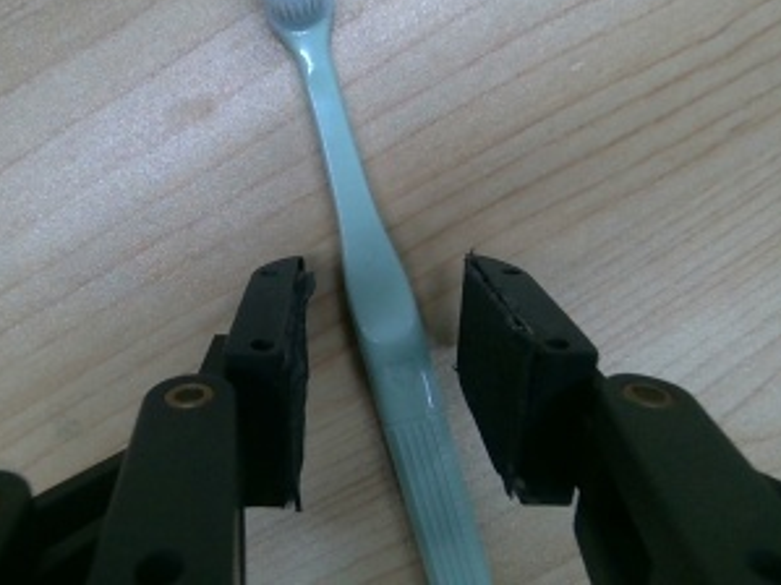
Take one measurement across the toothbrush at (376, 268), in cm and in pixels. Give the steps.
Real span ~ 1.0 cm
Endpoints: (346, 277), (399, 263)
Span in the image = sqrt((399 - 346)**2 + (277 - 263)**2) = 55 px
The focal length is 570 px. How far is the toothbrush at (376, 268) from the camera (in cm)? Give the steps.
Distance = focal length * real span / span in the image = 570 * 1.0 / 55 = 10.4 cm
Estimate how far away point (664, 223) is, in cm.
11.2
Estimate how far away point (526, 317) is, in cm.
7.6
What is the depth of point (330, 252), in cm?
11.2
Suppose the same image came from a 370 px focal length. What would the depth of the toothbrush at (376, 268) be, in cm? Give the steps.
Distance = focal length * real span / span in the image = 370 * 1.0 / 55 = 6.7 cm
